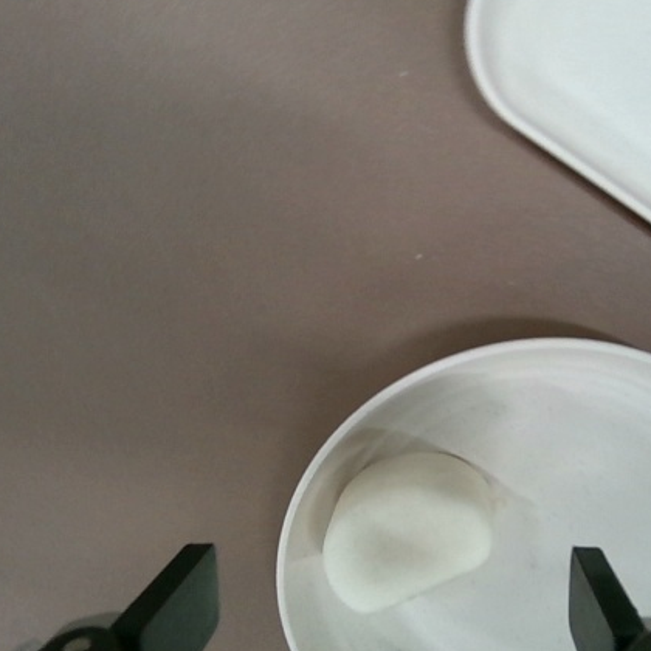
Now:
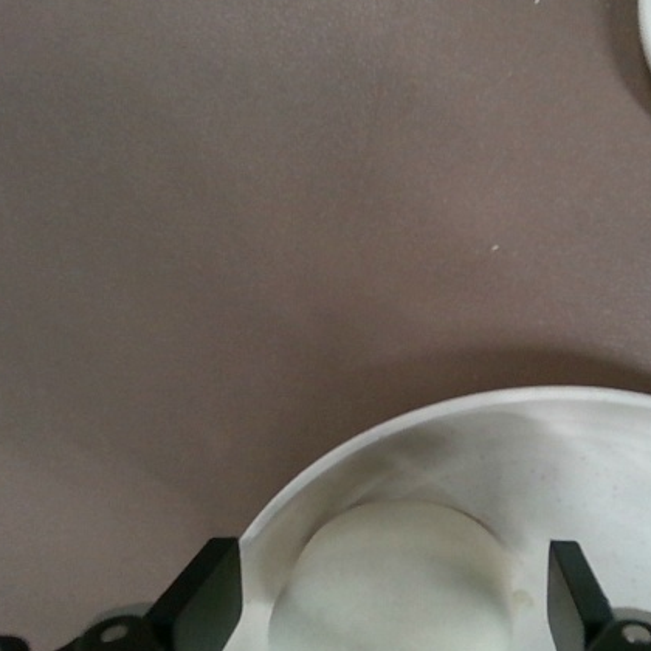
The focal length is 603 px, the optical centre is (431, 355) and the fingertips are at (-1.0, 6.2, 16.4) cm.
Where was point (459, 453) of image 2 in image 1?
[430, 410]
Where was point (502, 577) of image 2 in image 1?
[480, 490]
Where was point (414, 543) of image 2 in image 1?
[409, 479]
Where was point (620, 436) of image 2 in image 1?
[546, 371]
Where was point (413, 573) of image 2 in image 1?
[412, 499]
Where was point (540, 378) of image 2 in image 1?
[474, 342]
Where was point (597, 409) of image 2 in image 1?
[524, 356]
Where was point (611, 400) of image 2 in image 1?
[532, 347]
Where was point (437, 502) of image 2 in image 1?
[424, 450]
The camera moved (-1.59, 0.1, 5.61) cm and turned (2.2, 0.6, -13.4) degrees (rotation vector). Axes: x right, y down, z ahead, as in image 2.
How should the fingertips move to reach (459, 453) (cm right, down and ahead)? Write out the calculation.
In image 1: (430, 410)
Lens distortion: small
Without the rotation = (430, 410) rotated by (-2.2, -0.6, 13.4) degrees = (408, 431)
Disparity in x = 408 − 459 = -51 px
Pixels from centre = 408 − 431 = -23 px
Depth = (focal length × move right − pixels from centre × move ahead) ÷ disparity = (603 × (-1.59) − (-23) × 5.61) ÷ (-51) = (-958.77 − (-129.03)) ÷ (-51) = -829.74 ÷ (-51) = 16.3 cm
Right of the camera = (x − centre x) × depth ÷ focal length = (459 − 431) × 16.3 ÷ 603 = 0.8 cm
Down from the camera = (y − centre y) × depth ÷ focal length = (453 − 355) × 16.3 ÷ 603 = 2.6 cm
From the fingertips = (right, down, depth) − fingertips = (0.8, 2.6, 16.3) − (-1.0, 6.2, 16.4) = (1.8, -3.6, -0.1) cm
Between the fingers? no
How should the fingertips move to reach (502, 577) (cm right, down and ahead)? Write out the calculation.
In image 1: (480, 490)
Lens distortion: small
Without the rotation = (480, 490) rotated by (-2.2, -0.6, 13.4) degrees = (439, 521)
Disparity in x = 439 − 502 = -63 px
Pixels from centre = 439 − 431 = 8 px
Depth = (focal length × move right − pixels from centre × move ahead) ÷ disparity = (603 × (-1.59) − 8 × 5.61) ÷ (-63) = (-958.77 − 44.88) ÷ (-63) = -1003.65 ÷ (-63) = 15.9 cm
Right of the camera = (x − centre x) × depth ÷ focal length = (502 − 431) × 15.9 ÷ 603 = 1.9 cm
Down from the camera = (y − centre y) × depth ÷ focal length = (577 − 355) × 15.9 ÷ 603 = 5.9 cm
From the fingertips = (right, down, depth) − fingertips = (1.9, 5.9, 15.9) − (-1.0, 6.2, 16.4) = (2.9, -0.3, -0.5) cm
Between the fingers? maybe
